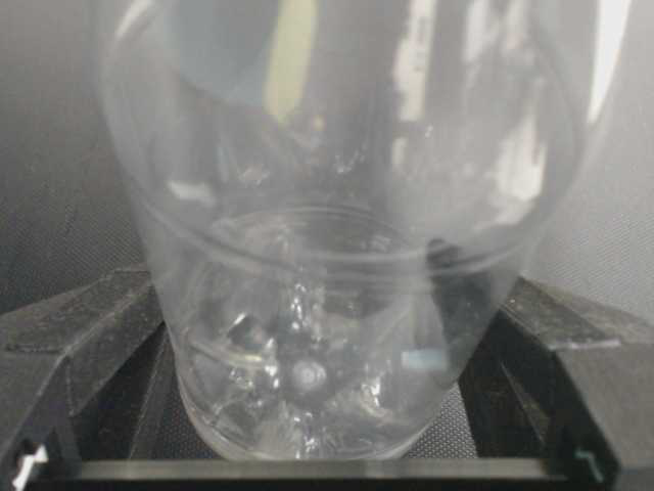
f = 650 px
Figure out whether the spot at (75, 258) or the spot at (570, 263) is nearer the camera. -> the spot at (75, 258)
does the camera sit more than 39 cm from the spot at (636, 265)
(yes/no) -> no
